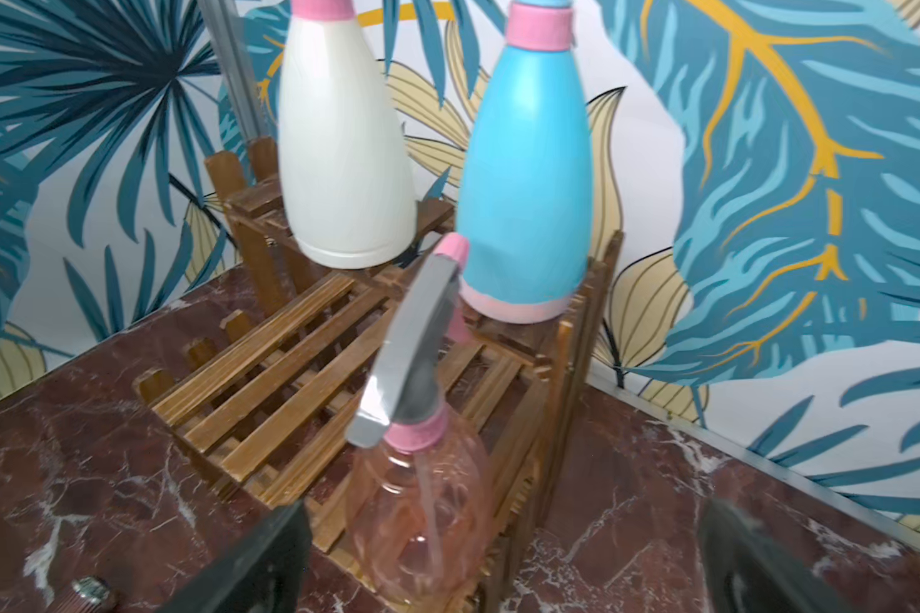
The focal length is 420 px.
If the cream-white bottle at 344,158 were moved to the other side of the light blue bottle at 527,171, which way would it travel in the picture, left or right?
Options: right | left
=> right
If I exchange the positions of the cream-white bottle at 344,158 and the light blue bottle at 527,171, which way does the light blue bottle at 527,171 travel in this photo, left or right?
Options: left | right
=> left
